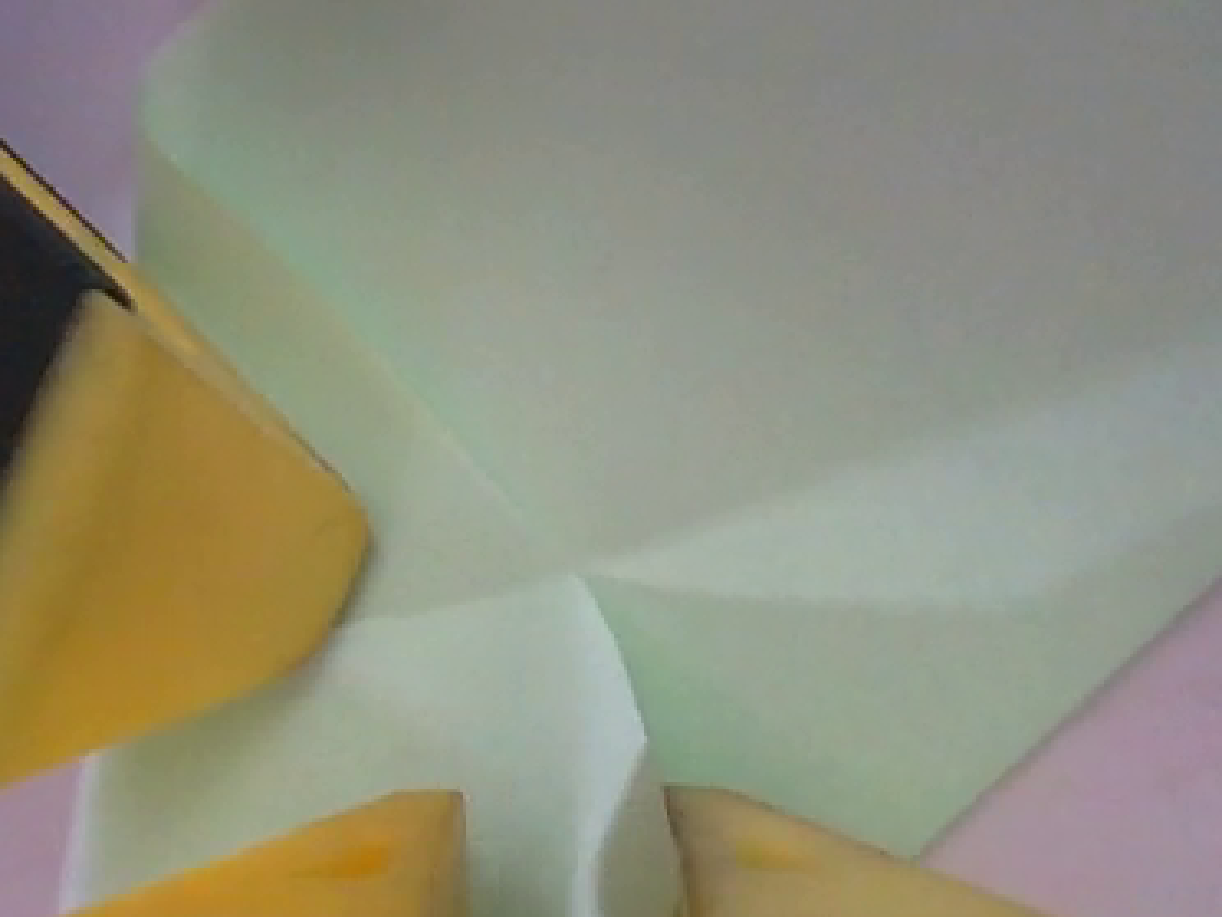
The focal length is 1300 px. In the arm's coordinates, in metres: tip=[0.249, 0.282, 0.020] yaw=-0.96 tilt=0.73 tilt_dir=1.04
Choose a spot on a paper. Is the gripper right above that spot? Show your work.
Paper: pixel (882, 169)
Going straight down, the gripper lands at: (586, 846)
Gap right in the image ≈ 0.023 m
Gap up in the image ≈ 0.052 m
Image right, in the arm's axes = (cos(yaw), sin(yaw)) = (cos(-0.96), sin(-0.96)) = (0.574, -0.819)
Image up, in the arm's axes = (-sin(yaw), cos(yaw)) = (0.819, 0.574)
Move = gap right × image right + gap up × image up = 0.023 × (0.574, -0.819) + 0.052 × (0.819, 0.574) = (0.056, 0.011) m
Target = tip + move = (0.249, 0.282) + (0.056, 0.011) = (0.305, 0.293) m
Length of the move = √(0.056² + 0.011²) = 0.057 m
Lined up (within 0.02 m)? 0.057 ≥ 0.02, so no
